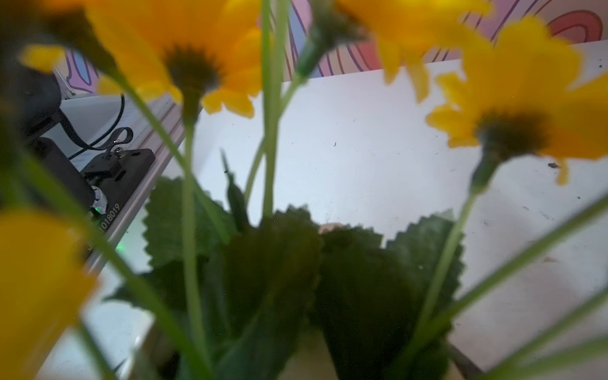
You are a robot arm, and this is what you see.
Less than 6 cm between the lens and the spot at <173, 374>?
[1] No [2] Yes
[1]
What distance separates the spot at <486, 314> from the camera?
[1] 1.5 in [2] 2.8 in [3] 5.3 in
[3]
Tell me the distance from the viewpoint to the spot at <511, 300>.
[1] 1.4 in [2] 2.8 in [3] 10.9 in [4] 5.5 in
[4]
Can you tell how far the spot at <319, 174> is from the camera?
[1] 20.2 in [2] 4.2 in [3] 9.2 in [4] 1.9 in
[3]
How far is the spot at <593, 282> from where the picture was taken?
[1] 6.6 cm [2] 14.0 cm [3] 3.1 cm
[2]
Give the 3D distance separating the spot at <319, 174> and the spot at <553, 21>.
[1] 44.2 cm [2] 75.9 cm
[1]
